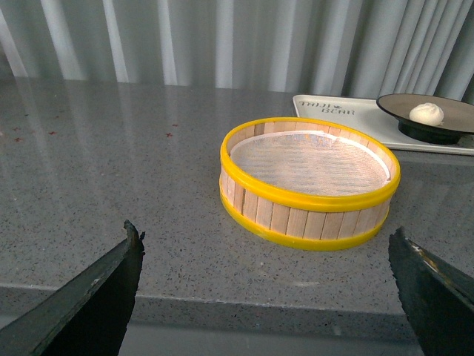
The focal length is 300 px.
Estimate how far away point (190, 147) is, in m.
0.513
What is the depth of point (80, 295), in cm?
6.8
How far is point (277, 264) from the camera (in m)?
0.299
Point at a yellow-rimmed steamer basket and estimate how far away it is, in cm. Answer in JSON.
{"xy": [290, 218], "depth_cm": 30.2}
